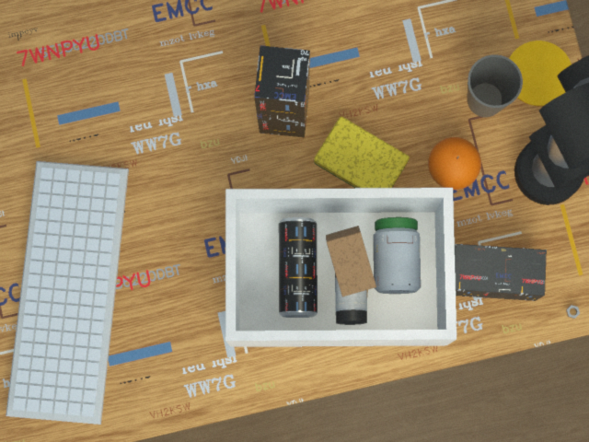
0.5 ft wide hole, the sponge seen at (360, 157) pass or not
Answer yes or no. yes
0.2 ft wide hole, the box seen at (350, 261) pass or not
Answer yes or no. yes
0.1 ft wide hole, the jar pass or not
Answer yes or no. no
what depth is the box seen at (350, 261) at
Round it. I'd estimate 6 ft.
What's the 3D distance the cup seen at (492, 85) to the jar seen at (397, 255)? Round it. It's about 1 ft.
